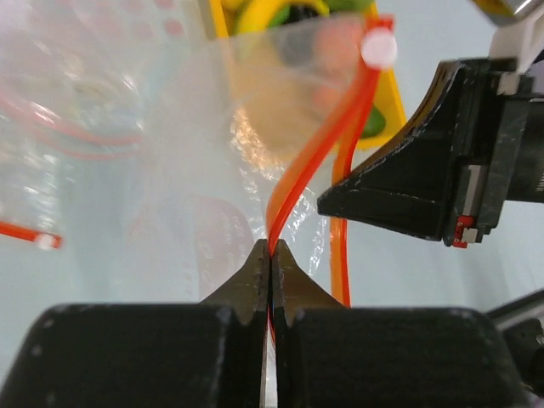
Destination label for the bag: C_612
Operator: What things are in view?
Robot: Clear bags with orange edges, a yellow container of colorful items, black grippers, a pale surface
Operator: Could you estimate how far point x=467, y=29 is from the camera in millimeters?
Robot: 633 mm
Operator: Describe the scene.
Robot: A black gripper in the foreground holds the orange edge of a clear plastic bag, and another black gripper is at the right. Behind the bag is a yellow container with colorful items that look like toy fruit or vegetables. Another clear bag with an orange strip lies at the left on a pale surface.
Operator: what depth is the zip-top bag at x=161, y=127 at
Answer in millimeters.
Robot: 426 mm
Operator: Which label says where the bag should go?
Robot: C_612
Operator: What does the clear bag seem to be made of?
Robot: It seems to be made of thin, see-through plastic.
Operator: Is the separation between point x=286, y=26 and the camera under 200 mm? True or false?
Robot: False
